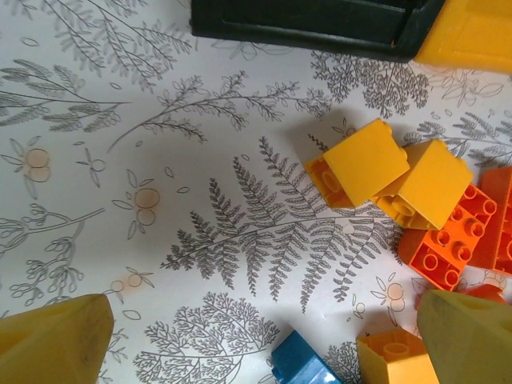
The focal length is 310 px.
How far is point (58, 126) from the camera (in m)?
0.16
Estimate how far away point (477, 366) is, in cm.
7.0
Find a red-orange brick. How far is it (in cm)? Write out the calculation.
Position in the image: (444, 244)
Edge pixels: (421, 274), (469, 186)
Span in the image = √((469 - 421)² + (274 - 186)²) = 100 px
Real span ≈ 5.9 cm
Distance from the camera = focal length · real span / span in the image = 310 · 5.9 / 100 = 18.3 cm
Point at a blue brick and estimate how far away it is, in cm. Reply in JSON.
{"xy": [302, 363], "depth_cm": 14.8}
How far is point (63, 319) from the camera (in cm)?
7.4
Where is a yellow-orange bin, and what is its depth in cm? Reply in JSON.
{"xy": [472, 32], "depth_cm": 16.1}
